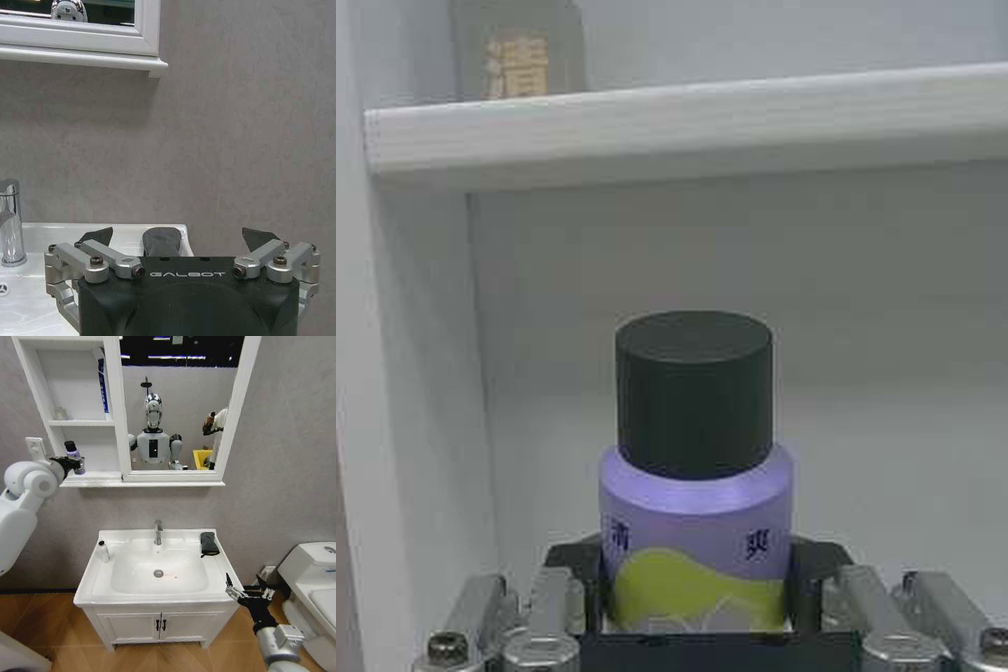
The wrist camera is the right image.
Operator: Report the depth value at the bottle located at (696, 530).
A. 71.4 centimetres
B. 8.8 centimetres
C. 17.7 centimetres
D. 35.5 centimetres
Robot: C
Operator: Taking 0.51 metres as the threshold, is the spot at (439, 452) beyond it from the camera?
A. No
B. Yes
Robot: A
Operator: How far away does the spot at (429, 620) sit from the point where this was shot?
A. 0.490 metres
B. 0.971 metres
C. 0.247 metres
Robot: C
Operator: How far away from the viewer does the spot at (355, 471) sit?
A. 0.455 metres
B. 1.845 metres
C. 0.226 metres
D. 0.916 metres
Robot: C
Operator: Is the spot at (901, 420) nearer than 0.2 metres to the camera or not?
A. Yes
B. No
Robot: B
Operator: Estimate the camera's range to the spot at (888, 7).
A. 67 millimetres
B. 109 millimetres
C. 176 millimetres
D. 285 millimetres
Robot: D
